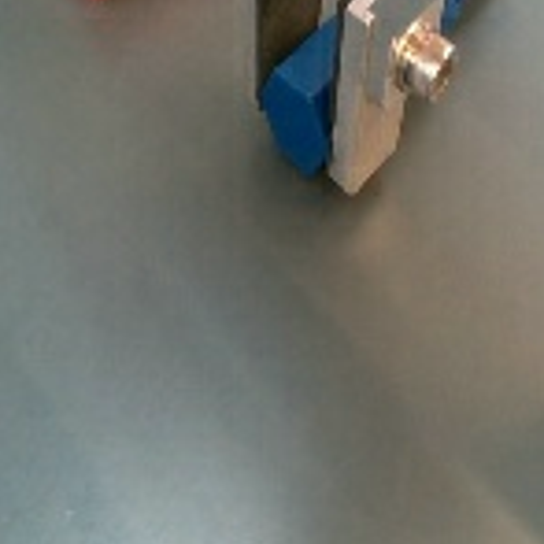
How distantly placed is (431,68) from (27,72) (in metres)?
0.121

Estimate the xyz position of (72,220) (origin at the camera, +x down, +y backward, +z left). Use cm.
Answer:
(-1.0, -14.9, 5.1)

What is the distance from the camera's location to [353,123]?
133 millimetres

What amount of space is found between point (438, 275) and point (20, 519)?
100 mm

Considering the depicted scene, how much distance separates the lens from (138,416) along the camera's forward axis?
0.415ft

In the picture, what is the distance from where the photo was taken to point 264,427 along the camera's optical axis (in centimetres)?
12.4

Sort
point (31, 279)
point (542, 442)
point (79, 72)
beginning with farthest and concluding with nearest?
1. point (79, 72)
2. point (31, 279)
3. point (542, 442)

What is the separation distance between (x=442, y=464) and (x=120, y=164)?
0.324 feet

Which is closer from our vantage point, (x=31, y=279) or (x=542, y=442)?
(x=542, y=442)

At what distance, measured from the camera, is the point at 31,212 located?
5.93 inches

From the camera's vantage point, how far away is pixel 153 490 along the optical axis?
0.120m

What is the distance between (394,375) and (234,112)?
0.072 m

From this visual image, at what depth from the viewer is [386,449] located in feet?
0.400

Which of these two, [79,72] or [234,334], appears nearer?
[234,334]

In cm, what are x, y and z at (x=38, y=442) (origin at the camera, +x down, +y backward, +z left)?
(2.7, -12.5, 4.9)

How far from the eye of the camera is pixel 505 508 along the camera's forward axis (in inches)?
4.57

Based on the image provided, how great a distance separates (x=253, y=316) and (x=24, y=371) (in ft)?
0.172

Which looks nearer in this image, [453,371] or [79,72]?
[453,371]

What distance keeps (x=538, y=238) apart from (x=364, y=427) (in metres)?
0.059

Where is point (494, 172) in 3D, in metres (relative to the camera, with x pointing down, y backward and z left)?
(-0.020, -0.152, -0.059)

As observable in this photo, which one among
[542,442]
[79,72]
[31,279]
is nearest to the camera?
[542,442]

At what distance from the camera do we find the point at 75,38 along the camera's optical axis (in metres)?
0.179

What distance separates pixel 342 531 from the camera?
115 mm
